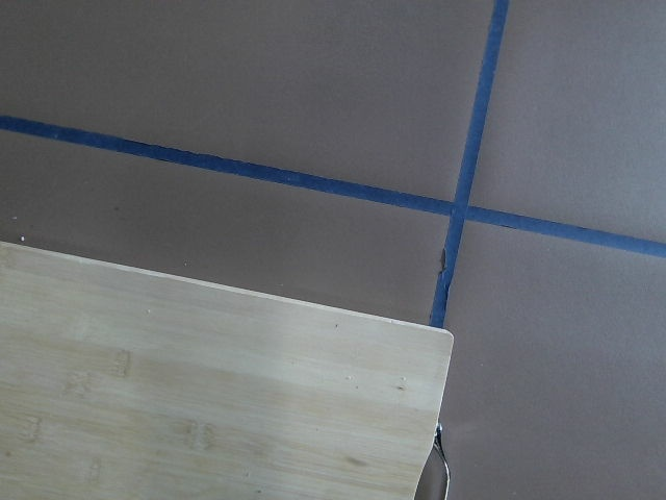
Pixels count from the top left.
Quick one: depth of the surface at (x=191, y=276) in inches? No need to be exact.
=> 13 inches
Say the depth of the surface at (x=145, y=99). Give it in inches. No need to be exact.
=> 13 inches
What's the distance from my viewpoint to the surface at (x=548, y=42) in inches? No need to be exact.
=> 14 inches
